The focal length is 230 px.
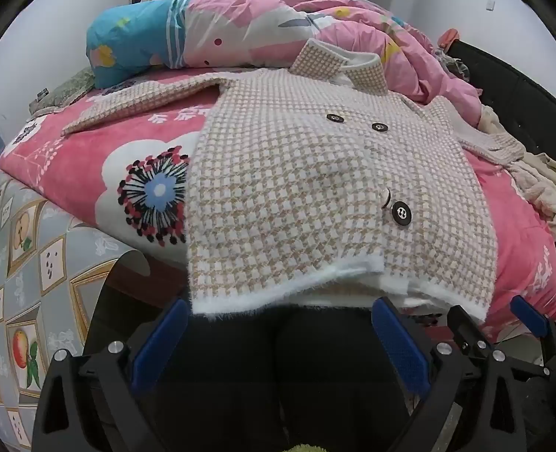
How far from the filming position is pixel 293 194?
21.9 centimetres

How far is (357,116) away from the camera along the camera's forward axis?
0.34m

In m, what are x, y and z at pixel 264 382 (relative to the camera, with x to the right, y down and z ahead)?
(-0.012, 0.138, 0.166)

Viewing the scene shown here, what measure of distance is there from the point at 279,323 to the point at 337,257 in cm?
9.0

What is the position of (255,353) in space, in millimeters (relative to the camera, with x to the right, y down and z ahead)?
(-20, 115, 183)

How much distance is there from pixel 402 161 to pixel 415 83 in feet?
1.54

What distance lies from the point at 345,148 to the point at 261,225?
0.12m

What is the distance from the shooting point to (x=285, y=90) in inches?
14.85

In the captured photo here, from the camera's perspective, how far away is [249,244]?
21.1cm

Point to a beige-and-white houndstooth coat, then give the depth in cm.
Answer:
[299,181], 22.3 cm

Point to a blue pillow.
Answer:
[132,43]

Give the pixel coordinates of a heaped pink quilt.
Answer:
(314,32)

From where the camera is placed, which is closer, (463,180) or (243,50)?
(463,180)

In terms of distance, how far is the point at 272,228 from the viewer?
214mm

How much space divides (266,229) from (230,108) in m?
0.22

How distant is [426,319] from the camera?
0.27 meters

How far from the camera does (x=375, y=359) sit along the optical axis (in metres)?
0.18

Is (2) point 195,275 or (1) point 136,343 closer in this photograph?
(1) point 136,343

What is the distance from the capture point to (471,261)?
207 millimetres

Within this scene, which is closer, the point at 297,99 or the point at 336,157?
the point at 336,157
